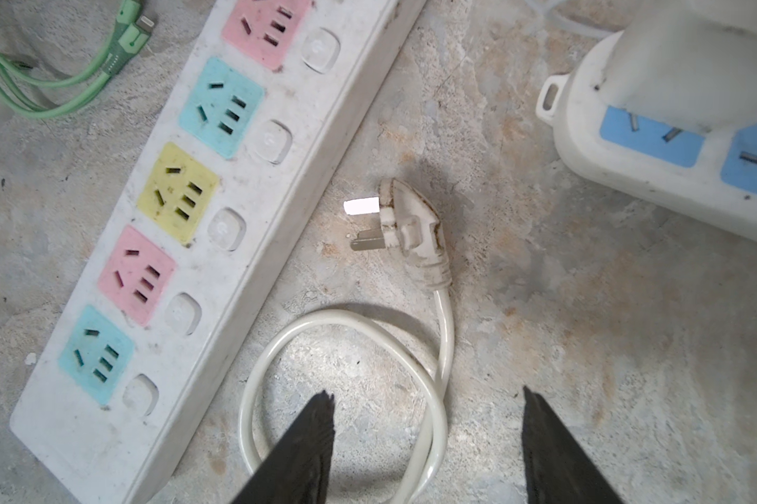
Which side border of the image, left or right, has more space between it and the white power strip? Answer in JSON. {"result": "right"}
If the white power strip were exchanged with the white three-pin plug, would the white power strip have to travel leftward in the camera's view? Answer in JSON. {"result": "no"}
